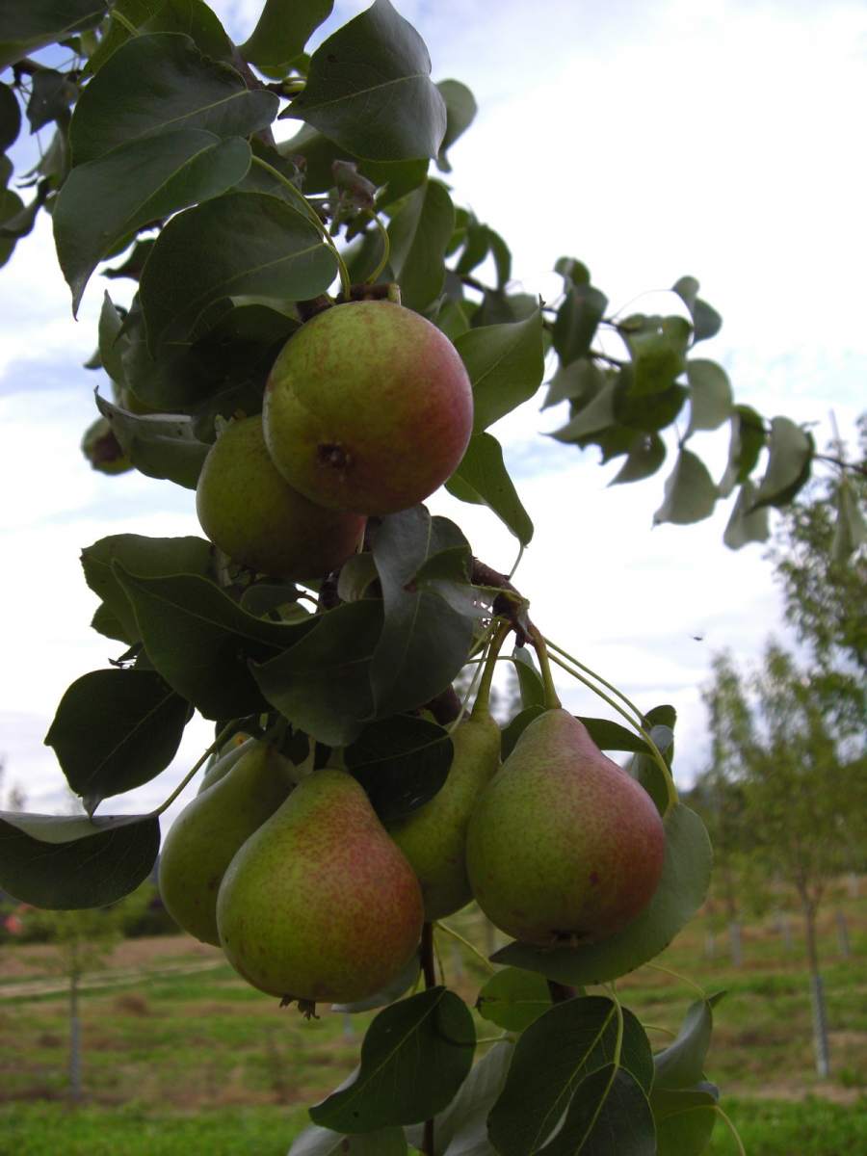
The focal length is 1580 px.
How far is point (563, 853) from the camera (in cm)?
54.6
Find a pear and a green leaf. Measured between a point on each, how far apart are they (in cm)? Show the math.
Pear: pixel (319, 897), depth: about 52.9 cm
Green leaf: pixel (643, 926), depth: about 58.6 cm
Offset in the image plane: about 11.8 cm
Depth offset = 58.6 - 52.9 = 5.7 cm
Straight-line distance = sqrt(offset in the image plane^2 + depth offset^2) = sqrt(11.8^2 + 5.7^2) = 13.1 cm
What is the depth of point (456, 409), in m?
0.546
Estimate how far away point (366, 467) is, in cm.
53.4
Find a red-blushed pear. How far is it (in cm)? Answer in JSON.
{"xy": [562, 838], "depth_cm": 54.7}
